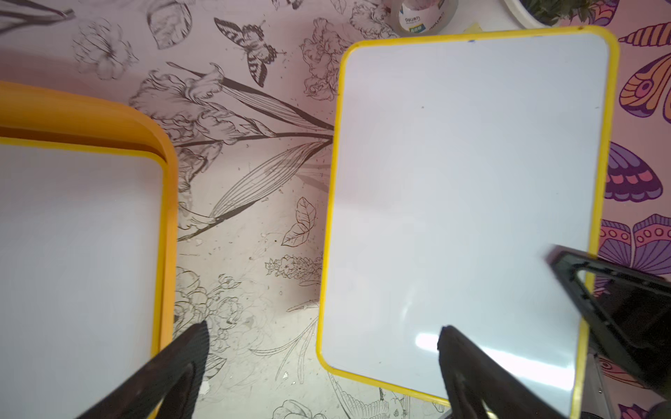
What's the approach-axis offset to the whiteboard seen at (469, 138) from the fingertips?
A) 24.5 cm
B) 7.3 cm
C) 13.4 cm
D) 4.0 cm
C) 13.4 cm
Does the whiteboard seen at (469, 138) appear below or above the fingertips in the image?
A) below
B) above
B) above
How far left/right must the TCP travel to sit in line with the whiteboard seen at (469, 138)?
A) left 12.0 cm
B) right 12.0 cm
B) right 12.0 cm
